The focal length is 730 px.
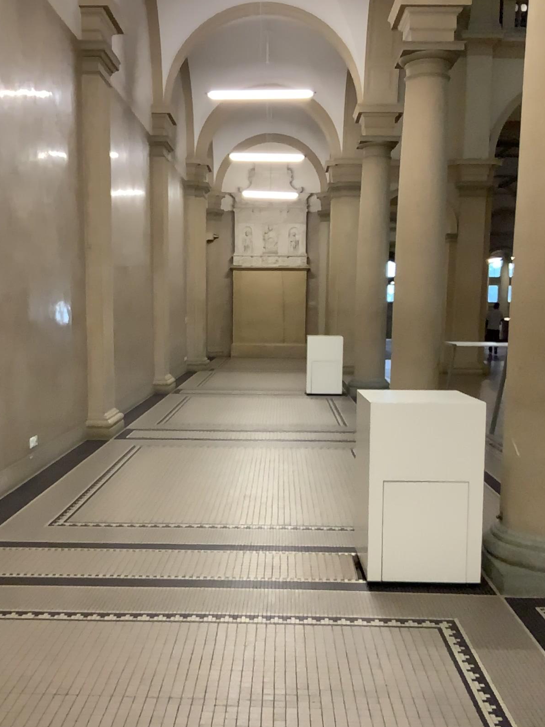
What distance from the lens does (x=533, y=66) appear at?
3.80m

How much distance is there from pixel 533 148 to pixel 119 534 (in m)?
3.30

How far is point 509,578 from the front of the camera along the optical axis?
3.89 metres

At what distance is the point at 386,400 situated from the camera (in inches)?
152

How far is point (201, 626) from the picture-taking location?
3.33m

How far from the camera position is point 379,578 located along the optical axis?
12.8ft

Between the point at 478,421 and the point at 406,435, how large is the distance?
38 cm

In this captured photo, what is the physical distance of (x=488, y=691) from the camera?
9.16ft

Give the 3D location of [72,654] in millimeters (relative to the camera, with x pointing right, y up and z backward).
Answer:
(-852, -1236, -3056)

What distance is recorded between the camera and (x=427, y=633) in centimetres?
330

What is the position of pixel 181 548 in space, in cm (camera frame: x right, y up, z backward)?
(-56, -113, -442)

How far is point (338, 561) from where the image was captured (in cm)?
423

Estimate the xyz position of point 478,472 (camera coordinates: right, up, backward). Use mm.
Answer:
(1085, -577, -3848)

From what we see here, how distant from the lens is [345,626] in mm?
3361
